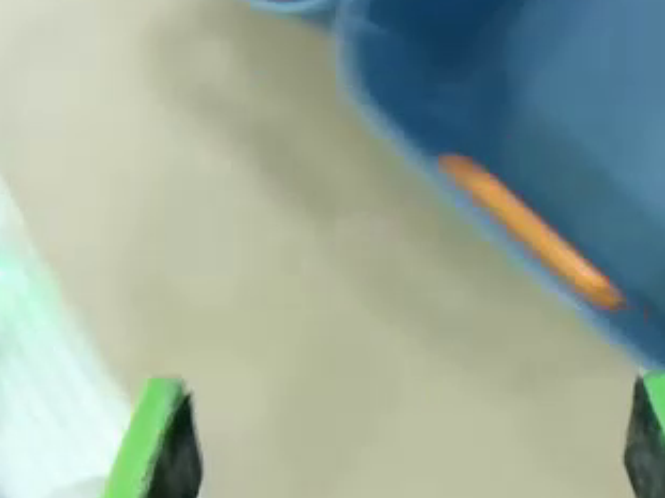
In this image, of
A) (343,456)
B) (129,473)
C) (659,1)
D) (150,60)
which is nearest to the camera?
(129,473)

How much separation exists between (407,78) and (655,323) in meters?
0.142

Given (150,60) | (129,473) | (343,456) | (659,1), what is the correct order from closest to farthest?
1. (129,473)
2. (659,1)
3. (343,456)
4. (150,60)

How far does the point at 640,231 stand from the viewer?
298mm

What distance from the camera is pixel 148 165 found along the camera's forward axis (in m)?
0.455

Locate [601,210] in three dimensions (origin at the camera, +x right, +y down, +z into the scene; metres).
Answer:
(0.111, -0.015, 0.307)

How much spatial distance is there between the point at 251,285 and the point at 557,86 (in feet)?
0.613

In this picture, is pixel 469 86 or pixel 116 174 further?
pixel 116 174

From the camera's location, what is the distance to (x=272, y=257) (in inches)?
15.84

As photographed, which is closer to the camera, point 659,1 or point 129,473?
point 129,473

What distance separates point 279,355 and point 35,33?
31.6 centimetres

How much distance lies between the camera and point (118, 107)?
0.474 metres

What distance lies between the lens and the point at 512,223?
10.44 inches

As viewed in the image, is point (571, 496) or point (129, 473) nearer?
point (129, 473)

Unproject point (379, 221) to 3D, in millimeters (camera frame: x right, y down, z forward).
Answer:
(22, -13, 372)

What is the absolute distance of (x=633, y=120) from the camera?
0.304 m

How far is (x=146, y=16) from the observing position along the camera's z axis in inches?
18.57

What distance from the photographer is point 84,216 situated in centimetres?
48.0

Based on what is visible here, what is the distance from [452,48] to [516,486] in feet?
0.648

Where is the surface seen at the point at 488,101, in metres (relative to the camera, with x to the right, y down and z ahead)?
(0.069, -0.066, 0.338)

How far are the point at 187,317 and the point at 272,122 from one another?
0.383ft

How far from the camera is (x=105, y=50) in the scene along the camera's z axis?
1.601 ft

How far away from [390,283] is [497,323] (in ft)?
0.184
